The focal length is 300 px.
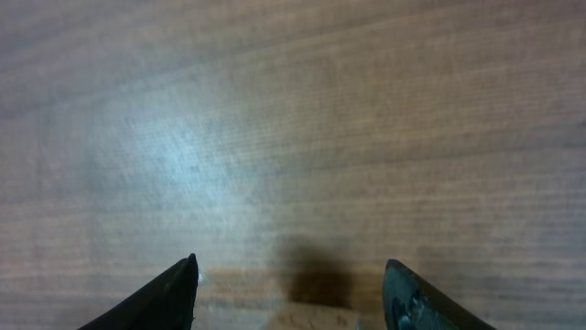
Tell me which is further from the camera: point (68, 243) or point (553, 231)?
point (68, 243)

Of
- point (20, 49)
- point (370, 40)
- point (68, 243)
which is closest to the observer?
point (370, 40)

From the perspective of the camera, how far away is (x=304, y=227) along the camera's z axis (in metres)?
0.123

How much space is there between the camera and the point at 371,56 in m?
0.124

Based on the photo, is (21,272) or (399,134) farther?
(21,272)

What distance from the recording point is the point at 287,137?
0.130 metres

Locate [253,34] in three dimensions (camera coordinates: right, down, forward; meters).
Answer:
(-0.018, -0.062, 0.141)

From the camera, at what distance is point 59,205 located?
0.528ft

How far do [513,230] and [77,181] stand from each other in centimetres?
20.2

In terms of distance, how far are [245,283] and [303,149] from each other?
0.062 m

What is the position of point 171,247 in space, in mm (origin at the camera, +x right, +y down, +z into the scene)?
(-56, 39, 139)

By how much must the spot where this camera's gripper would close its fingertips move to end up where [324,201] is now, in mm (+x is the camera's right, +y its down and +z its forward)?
(14, -20, 27)

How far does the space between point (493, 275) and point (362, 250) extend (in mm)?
45

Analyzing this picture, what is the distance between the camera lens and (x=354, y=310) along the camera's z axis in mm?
114

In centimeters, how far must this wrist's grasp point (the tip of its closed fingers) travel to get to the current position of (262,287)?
3.7

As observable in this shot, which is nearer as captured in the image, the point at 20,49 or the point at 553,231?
the point at 553,231

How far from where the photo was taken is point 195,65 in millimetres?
148

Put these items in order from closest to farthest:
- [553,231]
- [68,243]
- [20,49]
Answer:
1. [553,231]
2. [68,243]
3. [20,49]

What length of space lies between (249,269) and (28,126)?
161 mm

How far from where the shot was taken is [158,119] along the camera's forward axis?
14.9cm

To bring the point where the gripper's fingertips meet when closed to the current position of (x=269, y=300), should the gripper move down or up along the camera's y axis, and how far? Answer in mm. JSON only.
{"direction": "down", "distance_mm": 22}

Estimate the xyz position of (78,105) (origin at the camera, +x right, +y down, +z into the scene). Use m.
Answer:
(-0.120, -0.033, 0.166)

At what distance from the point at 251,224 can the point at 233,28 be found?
0.094 meters

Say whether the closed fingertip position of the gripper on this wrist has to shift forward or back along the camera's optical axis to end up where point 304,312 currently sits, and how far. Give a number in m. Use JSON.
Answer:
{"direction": "forward", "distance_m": 0.025}

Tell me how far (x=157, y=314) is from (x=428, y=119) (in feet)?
0.360

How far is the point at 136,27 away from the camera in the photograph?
16.1 cm

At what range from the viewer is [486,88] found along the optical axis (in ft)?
0.364
